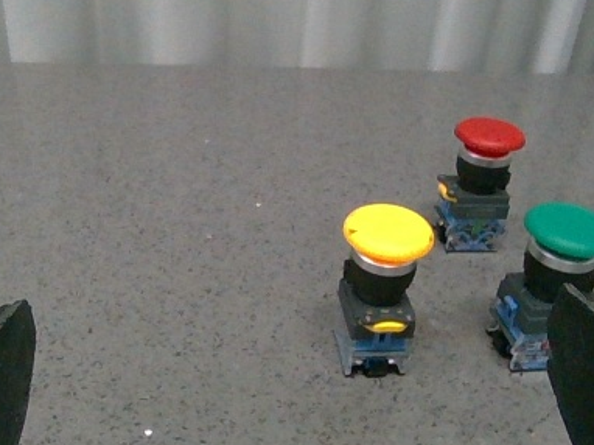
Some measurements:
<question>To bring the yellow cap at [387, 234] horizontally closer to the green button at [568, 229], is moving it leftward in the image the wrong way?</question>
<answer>yes</answer>
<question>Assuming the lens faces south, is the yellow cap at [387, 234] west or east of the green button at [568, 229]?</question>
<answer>east</answer>
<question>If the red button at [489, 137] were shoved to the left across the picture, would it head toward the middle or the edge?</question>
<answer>the middle</answer>
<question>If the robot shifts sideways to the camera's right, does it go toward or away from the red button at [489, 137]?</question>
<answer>toward</answer>
